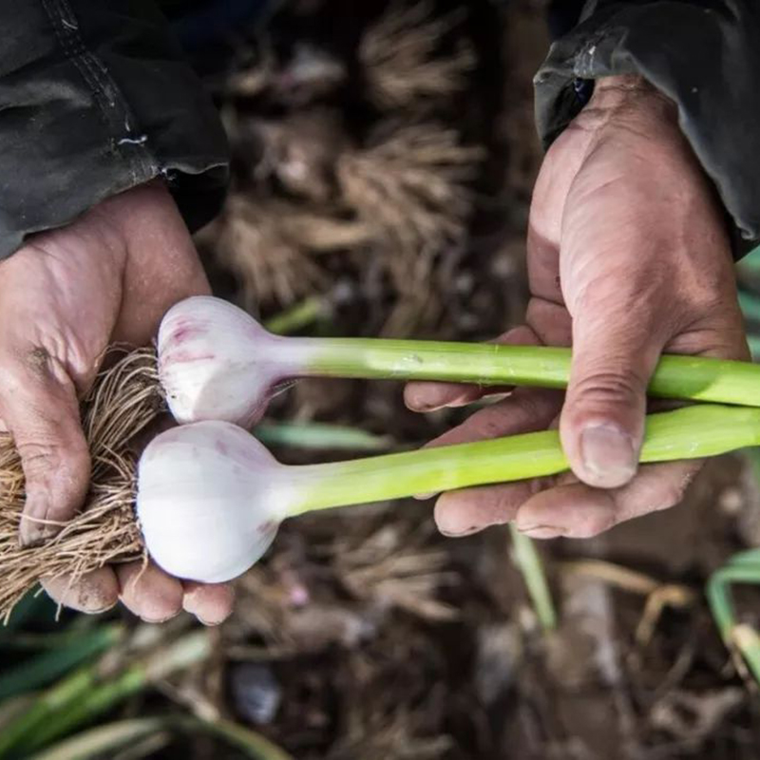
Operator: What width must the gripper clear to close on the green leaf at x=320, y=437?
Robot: 1.1 cm
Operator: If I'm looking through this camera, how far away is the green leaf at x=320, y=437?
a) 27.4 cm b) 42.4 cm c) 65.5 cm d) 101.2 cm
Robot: c
